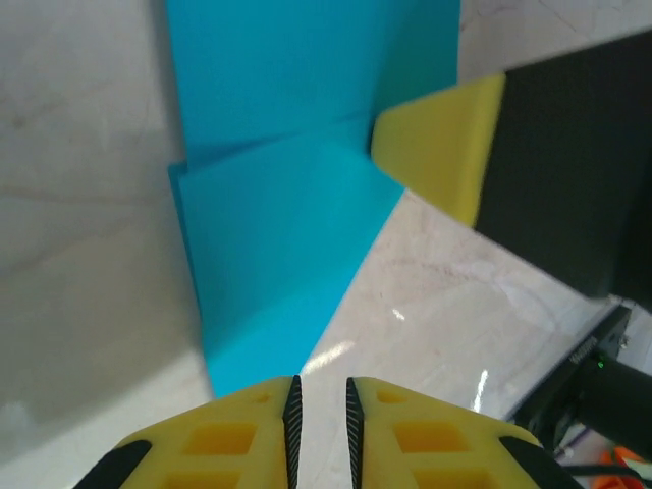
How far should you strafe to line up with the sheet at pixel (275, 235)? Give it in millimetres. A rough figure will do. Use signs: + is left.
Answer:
+13
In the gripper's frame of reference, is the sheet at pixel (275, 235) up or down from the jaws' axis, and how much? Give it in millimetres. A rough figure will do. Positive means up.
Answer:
+28
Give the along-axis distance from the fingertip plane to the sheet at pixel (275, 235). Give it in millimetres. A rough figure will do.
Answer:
30
